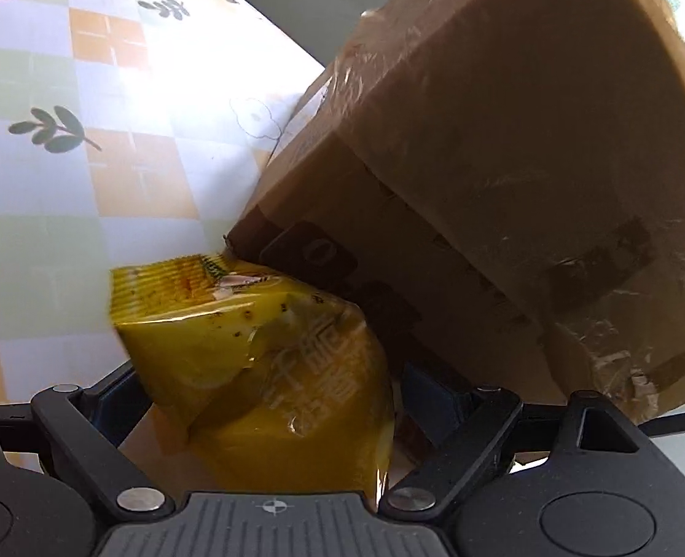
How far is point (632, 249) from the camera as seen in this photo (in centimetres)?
17.1

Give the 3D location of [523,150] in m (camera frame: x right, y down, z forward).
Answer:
(0.067, -0.045, 0.155)

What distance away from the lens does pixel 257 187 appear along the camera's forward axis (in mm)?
259

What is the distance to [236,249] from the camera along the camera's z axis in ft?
0.731

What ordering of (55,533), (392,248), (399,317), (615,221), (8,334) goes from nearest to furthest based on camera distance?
(55,533) → (8,334) → (615,221) → (392,248) → (399,317)

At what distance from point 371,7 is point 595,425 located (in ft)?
4.606

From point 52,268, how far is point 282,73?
26.9 centimetres

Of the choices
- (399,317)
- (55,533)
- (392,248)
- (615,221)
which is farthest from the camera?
(399,317)

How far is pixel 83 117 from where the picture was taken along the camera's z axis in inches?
7.91

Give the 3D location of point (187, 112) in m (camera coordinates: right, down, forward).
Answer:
(-0.093, -0.101, 0.256)

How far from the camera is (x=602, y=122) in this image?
138mm

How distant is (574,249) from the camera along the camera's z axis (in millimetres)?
178

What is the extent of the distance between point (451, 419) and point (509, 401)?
1.7 cm

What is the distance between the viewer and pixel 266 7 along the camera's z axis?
1.238 meters

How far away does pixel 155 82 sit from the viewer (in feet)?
0.815

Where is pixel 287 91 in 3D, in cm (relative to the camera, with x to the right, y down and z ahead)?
(-4.2, -15.0, 34.8)

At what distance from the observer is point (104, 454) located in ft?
0.222

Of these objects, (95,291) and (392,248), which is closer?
(95,291)

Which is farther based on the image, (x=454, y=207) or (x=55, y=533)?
(x=454, y=207)

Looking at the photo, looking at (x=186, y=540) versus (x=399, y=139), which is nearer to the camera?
(x=186, y=540)

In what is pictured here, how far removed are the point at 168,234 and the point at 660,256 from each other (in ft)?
0.756

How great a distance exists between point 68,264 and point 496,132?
0.176m

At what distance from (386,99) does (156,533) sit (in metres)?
0.149
